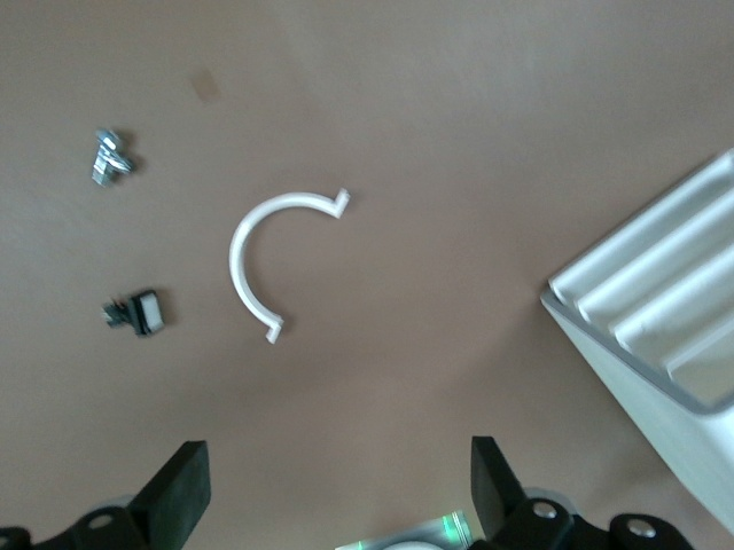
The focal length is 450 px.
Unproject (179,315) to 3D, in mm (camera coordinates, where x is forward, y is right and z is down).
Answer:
(540, -233, 44)

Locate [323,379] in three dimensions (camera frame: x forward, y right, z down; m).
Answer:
(0.568, -0.060, 0.128)

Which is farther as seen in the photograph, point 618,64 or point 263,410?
point 263,410

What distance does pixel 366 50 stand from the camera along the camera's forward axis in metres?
0.475

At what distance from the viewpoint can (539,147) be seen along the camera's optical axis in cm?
50.5

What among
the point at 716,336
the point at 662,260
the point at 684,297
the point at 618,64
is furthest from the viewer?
the point at 618,64

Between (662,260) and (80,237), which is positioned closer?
(662,260)

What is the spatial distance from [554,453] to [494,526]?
56.1cm

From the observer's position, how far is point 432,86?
486 mm

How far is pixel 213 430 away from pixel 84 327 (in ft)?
0.674

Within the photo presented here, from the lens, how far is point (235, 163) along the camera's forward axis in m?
0.499

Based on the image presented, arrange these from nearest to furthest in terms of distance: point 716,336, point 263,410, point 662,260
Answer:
point 716,336 < point 662,260 < point 263,410

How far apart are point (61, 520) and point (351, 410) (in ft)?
1.423

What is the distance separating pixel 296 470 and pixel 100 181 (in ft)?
1.418

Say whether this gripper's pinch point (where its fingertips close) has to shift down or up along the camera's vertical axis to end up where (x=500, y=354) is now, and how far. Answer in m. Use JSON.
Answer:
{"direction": "down", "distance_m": 0.033}

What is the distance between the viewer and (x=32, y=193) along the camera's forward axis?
0.500 m

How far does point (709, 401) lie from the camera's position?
0.296m

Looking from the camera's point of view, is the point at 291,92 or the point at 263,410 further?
the point at 263,410

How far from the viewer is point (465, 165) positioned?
0.508 metres

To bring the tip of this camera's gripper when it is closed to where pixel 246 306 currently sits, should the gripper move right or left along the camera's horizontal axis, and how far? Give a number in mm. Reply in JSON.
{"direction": "left", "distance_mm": 141}

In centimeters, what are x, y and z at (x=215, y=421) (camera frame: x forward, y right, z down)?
(57.7, -20.3, 18.4)

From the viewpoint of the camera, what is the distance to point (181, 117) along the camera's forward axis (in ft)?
1.591

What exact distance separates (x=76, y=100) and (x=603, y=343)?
595 millimetres

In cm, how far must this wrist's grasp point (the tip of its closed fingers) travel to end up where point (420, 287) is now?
38.8

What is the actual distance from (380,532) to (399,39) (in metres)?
0.639

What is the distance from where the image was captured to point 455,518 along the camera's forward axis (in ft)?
2.058

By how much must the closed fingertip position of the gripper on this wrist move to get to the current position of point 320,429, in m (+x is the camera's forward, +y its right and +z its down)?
(0.421, -0.056, 0.135)
